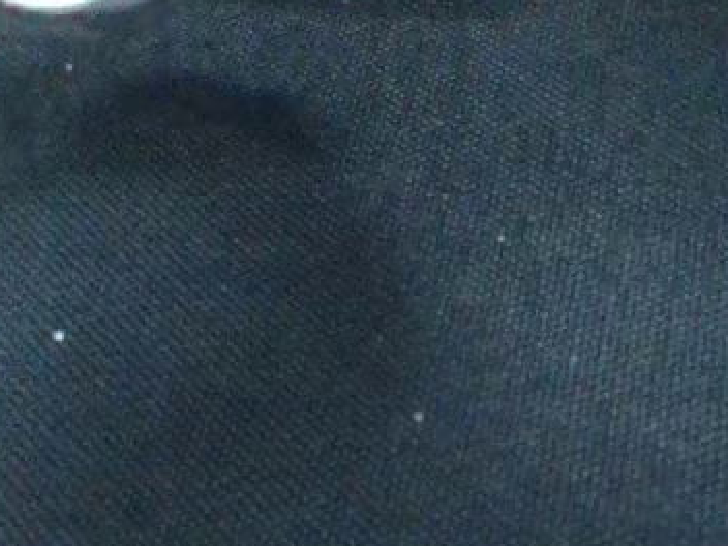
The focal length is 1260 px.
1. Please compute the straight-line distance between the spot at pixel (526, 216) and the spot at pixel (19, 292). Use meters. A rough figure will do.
0.05 m
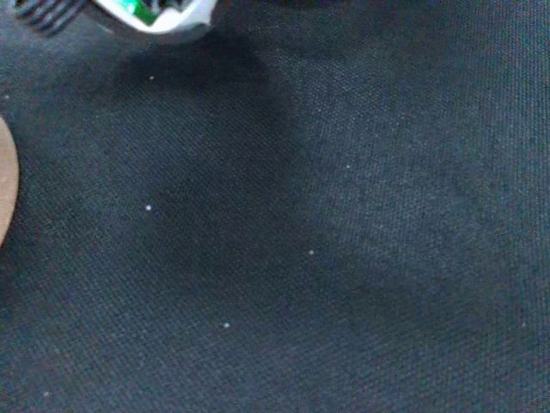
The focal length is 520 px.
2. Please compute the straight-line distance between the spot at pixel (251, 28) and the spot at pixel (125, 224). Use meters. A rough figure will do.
0.06 m
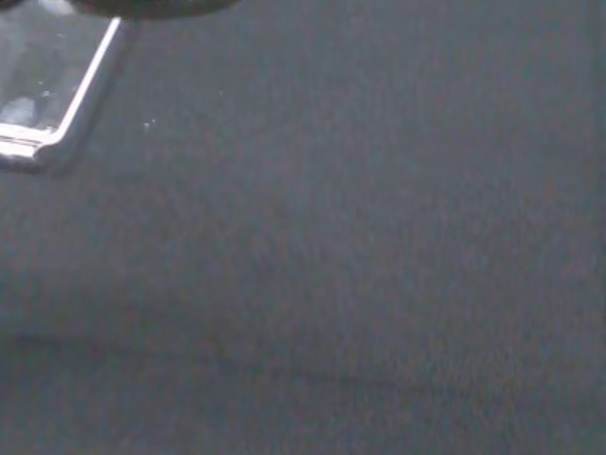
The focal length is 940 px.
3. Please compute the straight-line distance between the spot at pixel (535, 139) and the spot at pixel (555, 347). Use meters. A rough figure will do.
0.09 m
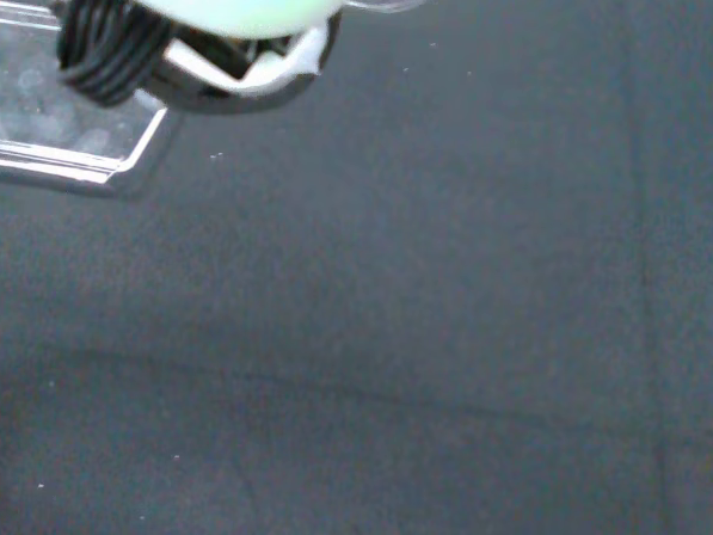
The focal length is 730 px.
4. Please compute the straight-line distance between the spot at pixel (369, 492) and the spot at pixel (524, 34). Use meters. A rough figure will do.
0.25 m
